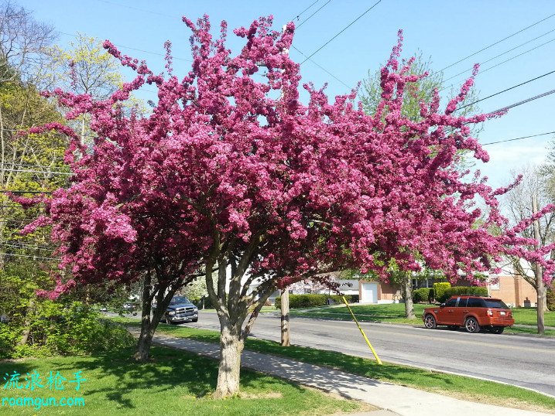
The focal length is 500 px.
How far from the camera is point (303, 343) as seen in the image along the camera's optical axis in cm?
2027

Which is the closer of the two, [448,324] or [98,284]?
[98,284]

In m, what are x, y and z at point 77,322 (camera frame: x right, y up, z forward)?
(-6.54, -3.76, 16.53)

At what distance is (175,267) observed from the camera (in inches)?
548

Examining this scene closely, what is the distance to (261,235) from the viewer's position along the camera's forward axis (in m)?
10.4

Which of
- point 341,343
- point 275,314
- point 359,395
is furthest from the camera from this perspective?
point 275,314

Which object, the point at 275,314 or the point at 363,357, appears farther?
the point at 275,314

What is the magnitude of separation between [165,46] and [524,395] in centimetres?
997

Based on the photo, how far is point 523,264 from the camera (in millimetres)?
42985

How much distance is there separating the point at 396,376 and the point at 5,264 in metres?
15.0

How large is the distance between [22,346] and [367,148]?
41.3 feet

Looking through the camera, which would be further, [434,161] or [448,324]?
[448,324]

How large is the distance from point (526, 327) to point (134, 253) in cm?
2270

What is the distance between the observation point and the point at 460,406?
29.3ft

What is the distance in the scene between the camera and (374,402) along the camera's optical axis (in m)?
9.20

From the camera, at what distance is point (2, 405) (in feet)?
29.6

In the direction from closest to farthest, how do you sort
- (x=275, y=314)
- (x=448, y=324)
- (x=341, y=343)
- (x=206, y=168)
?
(x=206, y=168) → (x=341, y=343) → (x=448, y=324) → (x=275, y=314)

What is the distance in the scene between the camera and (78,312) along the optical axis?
16.9 meters

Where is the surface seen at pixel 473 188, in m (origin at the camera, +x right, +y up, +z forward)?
(4.28, 0.43, 11.03)

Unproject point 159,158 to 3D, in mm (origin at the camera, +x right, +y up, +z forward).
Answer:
(-1911, 812, 8202)

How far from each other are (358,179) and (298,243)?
6.98 ft

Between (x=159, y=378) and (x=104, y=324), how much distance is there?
689cm

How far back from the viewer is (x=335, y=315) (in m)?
39.1
